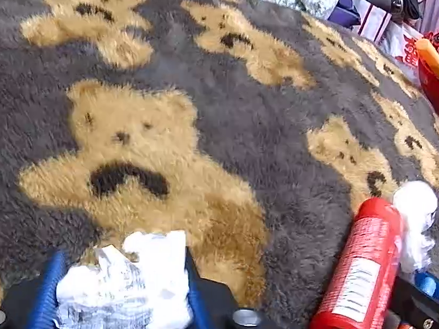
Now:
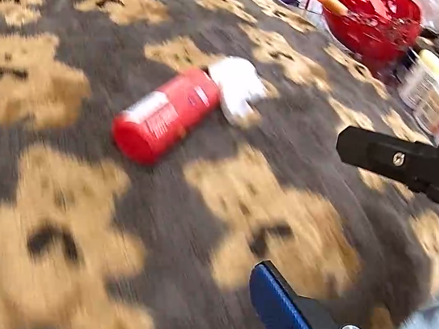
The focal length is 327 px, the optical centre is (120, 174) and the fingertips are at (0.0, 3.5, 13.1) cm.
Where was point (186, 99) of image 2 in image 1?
[390, 259]
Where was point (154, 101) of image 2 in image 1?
[369, 277]
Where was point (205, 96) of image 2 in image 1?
[401, 247]
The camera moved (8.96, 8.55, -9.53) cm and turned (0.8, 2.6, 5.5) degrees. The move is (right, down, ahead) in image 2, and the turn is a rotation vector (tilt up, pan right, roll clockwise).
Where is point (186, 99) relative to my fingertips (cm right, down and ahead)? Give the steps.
Match in image 1: (390, 259)
Lens distortion: too large to triangulate
Depth by eye ≈ 21.6 cm
Right of the camera ≈ 4.5 cm
Down from the camera ≈ -5.1 cm
Offset = (right, down, depth) - fingertips = (4.5, -5.1, 21.6) - (0.0, 3.5, 13.1) = (4.5, -8.6, 8.5) cm
Between the fingers? no
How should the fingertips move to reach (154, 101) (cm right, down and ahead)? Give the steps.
Match in image 1: (369, 277)
Lens distortion: too large to triangulate
Depth by eye ≈ 20.8 cm
Right of the camera = (x - centre x) × depth / focal length = (154 - 120) × 20.8 / 327 = 2.2 cm
Down from the camera = (y - centre y) × depth / focal length = (101 - 174) × 20.8 / 327 = -4.6 cm
Offset = (right, down, depth) - fingertips = (2.2, -4.6, 20.8) - (0.0, 3.5, 13.1) = (2.2, -8.1, 7.7) cm
Between the fingers? no
